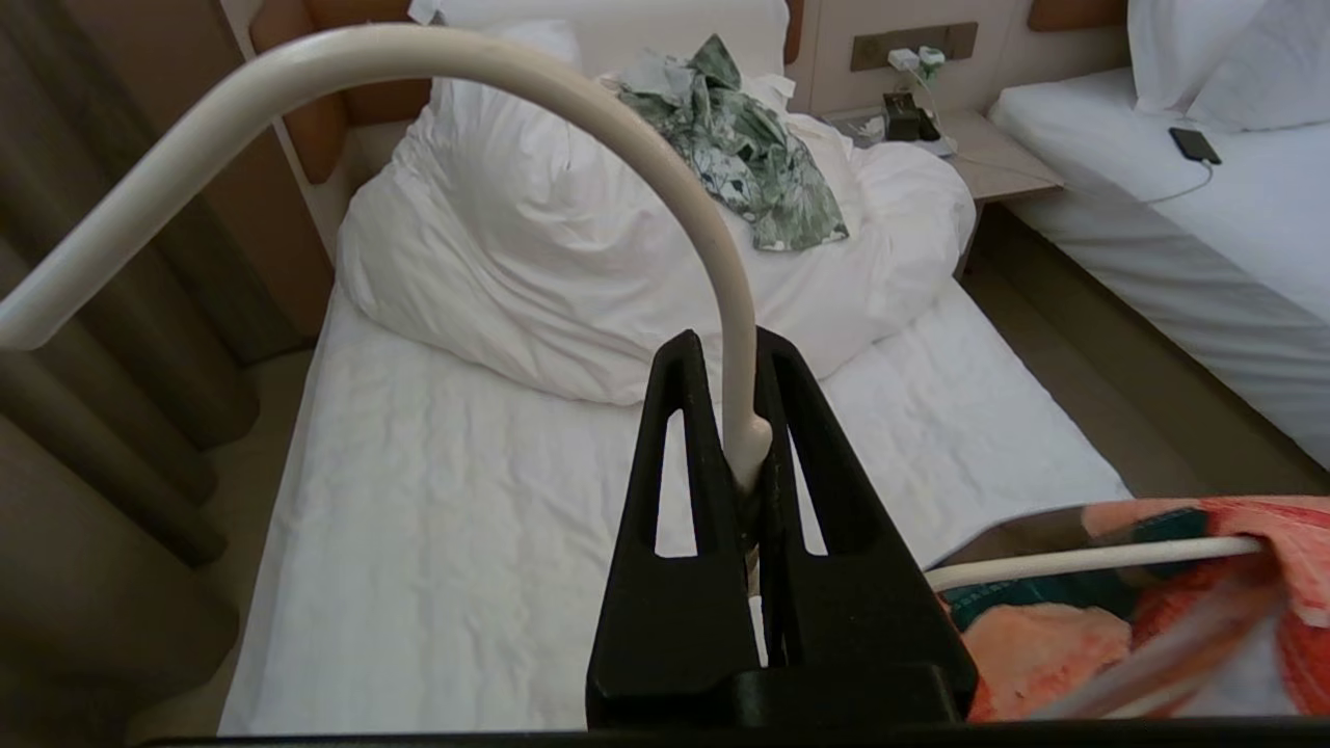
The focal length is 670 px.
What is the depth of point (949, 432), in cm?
99.9
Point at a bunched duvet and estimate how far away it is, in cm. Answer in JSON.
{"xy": [541, 261], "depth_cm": 100.5}
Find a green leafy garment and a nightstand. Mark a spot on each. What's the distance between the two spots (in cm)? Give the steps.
Green leafy garment: pixel (744, 145), depth ≈ 96.5 cm
Nightstand: pixel (996, 162), depth ≈ 174.6 cm
Gap in the image plane ≈ 79.4 cm
Depth gap = 174.6 − 96.5 = 78.1 cm
Total distance = √(gap in the image plane² + depth gap²) = √(79.4² + 78.1²) = 111.4 cm
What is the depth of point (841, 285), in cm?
104.1
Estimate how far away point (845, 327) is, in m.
1.067
